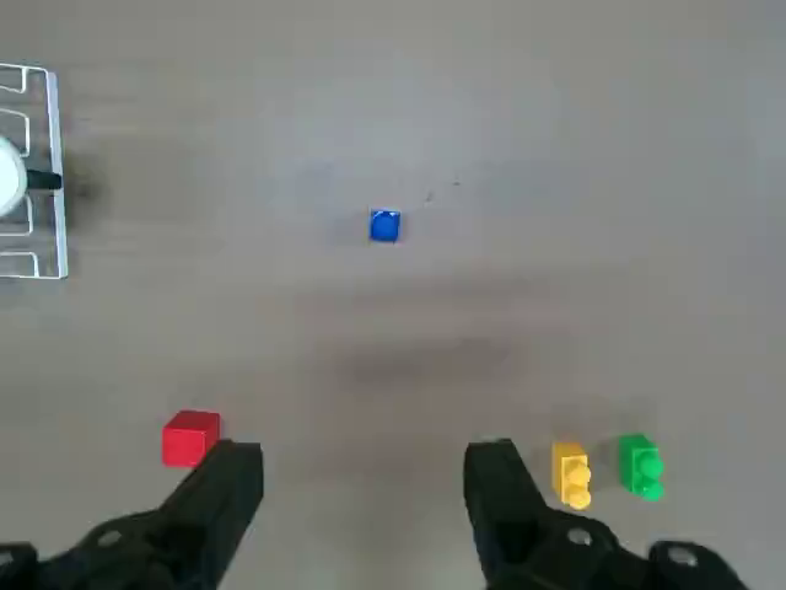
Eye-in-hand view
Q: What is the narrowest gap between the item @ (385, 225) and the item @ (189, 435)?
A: 28.3 centimetres
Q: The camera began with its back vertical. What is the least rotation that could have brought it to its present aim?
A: 80 deg
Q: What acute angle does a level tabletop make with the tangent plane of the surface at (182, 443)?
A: 1 deg
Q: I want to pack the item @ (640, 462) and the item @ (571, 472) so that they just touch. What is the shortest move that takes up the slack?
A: 4.8 centimetres
